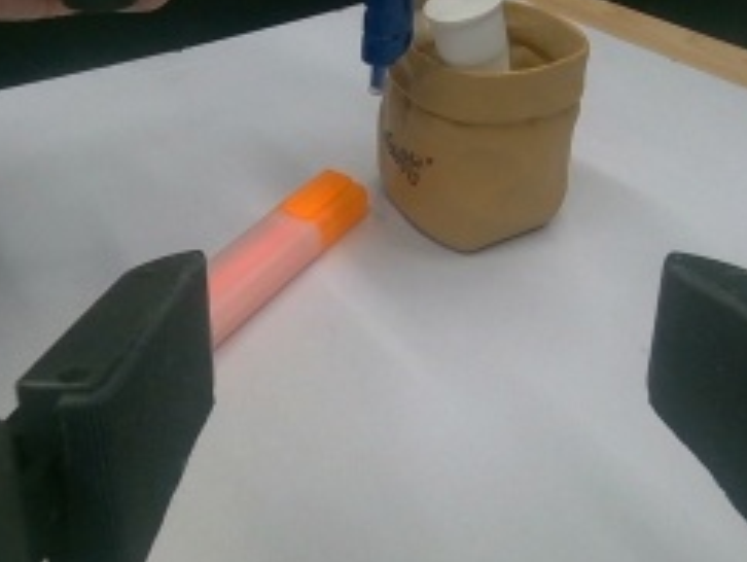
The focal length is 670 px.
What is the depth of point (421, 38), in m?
0.25
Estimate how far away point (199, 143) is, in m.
0.35
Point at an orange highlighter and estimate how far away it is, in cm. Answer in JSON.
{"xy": [310, 220], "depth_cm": 26.7}
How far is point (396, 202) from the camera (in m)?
0.29
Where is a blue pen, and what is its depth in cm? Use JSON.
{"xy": [384, 13], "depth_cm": 21.3}
